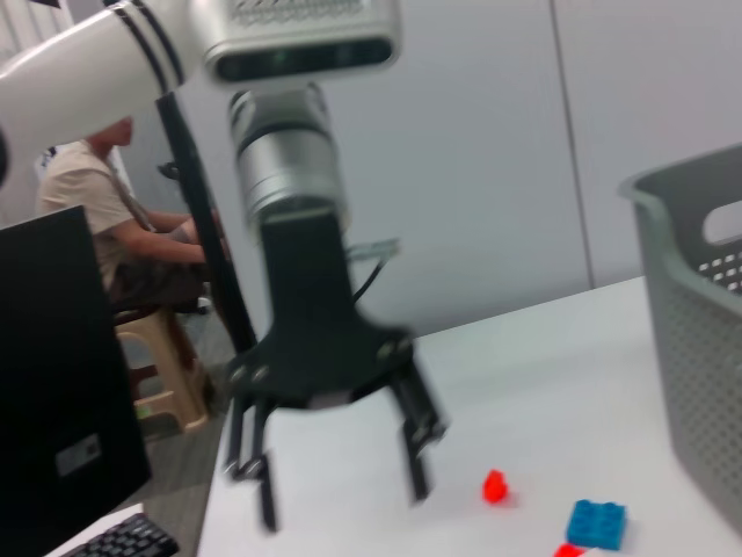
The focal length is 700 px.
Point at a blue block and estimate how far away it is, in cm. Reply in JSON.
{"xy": [596, 525], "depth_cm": 43.1}
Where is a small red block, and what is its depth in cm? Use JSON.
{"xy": [495, 487], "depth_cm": 48.6}
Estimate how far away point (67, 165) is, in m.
2.074
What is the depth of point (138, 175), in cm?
348.1
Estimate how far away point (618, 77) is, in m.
0.733
